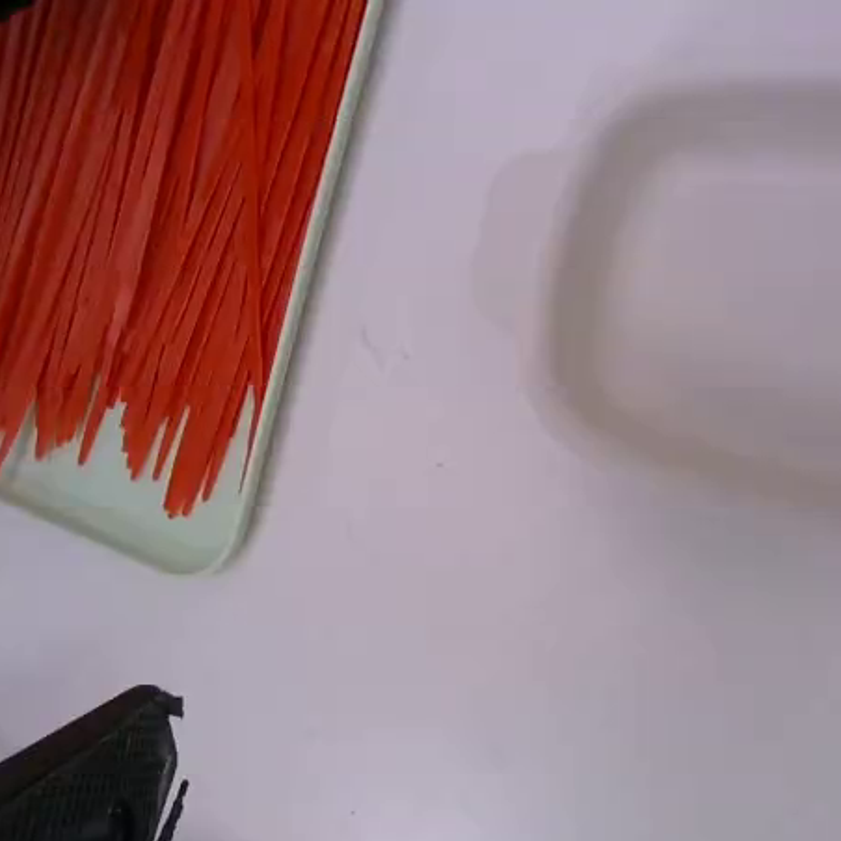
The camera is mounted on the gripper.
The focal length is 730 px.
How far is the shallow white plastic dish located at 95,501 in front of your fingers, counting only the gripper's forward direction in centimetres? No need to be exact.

roughly 24cm

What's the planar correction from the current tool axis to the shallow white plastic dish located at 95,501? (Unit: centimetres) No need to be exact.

left 21cm / down 10cm

